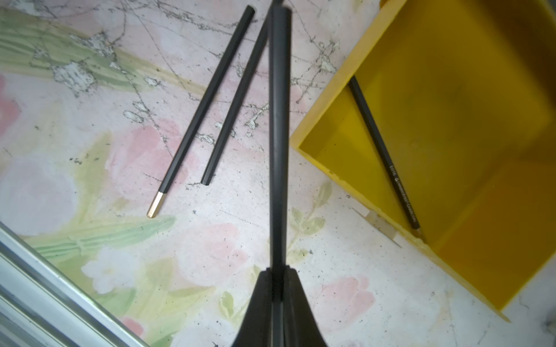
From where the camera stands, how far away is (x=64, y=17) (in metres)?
0.143

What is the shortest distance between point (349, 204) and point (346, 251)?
0.148 ft

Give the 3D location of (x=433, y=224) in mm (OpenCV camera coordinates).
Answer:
(154, 50, 189)

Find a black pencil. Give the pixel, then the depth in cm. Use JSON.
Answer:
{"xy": [278, 135], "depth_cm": 6.9}

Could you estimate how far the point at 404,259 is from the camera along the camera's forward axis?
0.198m

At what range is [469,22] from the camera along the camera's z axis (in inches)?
6.19

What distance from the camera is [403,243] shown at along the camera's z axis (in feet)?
0.641

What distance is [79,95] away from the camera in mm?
152

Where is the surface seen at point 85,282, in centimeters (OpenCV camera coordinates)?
(-17.2, 9.5, 17.5)

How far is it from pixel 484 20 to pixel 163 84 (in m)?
0.264

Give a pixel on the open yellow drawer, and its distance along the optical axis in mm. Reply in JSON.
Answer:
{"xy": [451, 149], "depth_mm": 177}

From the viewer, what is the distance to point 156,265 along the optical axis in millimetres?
178

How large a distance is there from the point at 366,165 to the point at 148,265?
0.708 feet

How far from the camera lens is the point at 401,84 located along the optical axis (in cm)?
16.4

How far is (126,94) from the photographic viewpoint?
154 millimetres

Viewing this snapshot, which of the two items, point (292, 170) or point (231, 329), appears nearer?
point (292, 170)

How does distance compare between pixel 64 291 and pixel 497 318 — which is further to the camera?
pixel 497 318

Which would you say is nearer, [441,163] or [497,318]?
[441,163]

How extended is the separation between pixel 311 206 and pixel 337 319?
121 millimetres
